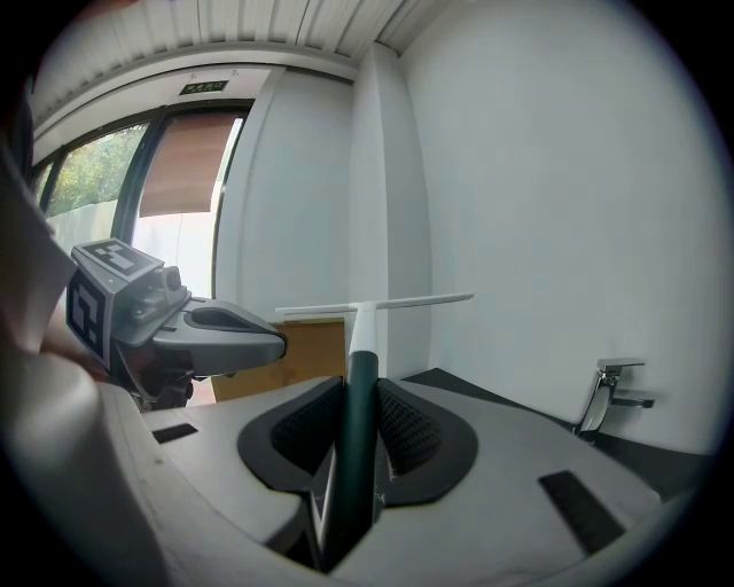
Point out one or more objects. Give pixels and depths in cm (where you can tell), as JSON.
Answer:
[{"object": "white crossbar", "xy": [377, 304]}, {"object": "handle", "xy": [360, 401], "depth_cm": 9.6}]

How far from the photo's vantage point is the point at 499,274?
0.41 metres

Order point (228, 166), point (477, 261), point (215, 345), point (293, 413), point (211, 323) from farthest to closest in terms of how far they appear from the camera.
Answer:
point (228, 166), point (477, 261), point (211, 323), point (215, 345), point (293, 413)

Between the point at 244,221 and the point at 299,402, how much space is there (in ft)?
2.80

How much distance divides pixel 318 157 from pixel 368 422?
106.7cm

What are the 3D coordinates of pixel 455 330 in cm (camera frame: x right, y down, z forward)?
(29.8, 13.1, 54.7)

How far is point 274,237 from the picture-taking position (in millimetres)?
701

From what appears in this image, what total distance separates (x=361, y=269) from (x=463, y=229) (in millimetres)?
419

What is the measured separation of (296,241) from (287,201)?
20.3 centimetres

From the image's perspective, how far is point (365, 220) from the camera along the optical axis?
0.69 m

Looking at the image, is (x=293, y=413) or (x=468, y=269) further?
(x=468, y=269)

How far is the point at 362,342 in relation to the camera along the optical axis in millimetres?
126

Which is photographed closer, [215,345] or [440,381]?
[215,345]

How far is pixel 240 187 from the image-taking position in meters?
0.62

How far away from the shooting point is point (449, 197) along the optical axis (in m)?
0.54

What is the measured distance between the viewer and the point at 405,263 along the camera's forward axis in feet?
1.93

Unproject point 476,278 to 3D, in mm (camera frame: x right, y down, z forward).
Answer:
(327, -43, 474)

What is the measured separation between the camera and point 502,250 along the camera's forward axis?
0.39 metres
